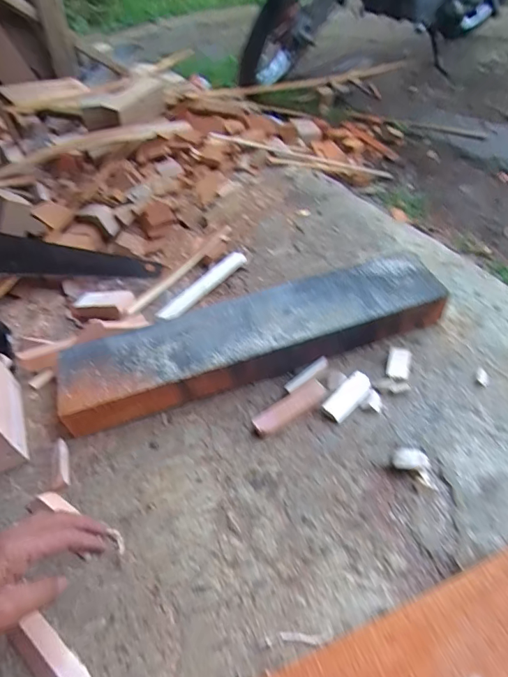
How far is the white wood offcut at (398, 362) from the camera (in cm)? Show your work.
Edges: (398, 347), (398, 380)
Physical span ≈ 4.8 cm
Span in the image = 380 − 347 = 33 px
Focal length ≈ 430 px
Depth = focal length × physical span / span in the image = 430 × 4.8 / 33 = 62.5 cm
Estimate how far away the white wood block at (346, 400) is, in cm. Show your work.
Edges: (367, 377), (328, 417)
Physical span ≈ 7.9 cm
Span in the image = √((367 − 328)² + (417 − 377)²) = 56 px
Depth = focal length × physical span / span in the image = 430 × 7.9 / 56 = 60.7 cm
